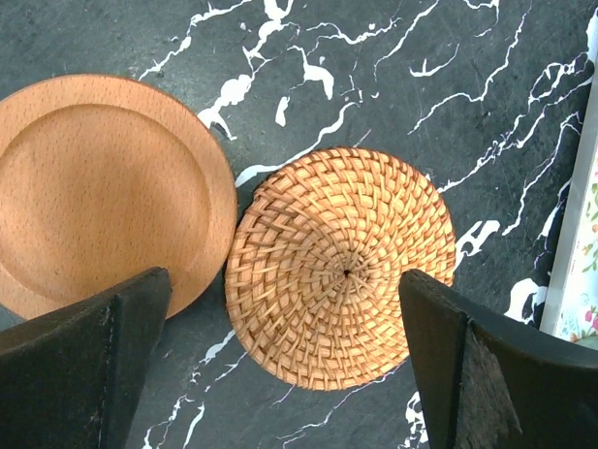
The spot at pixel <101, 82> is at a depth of 0.13 metres.
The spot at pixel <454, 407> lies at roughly 0.10 metres from the camera.
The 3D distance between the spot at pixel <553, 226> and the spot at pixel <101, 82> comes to 0.22 metres.
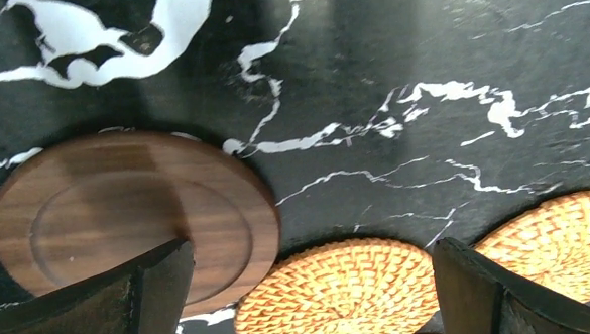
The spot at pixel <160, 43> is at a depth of 0.11 metres.
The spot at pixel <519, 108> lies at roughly 0.14 metres from the camera.
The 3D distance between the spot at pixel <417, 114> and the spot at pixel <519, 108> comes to 0.04 metres.
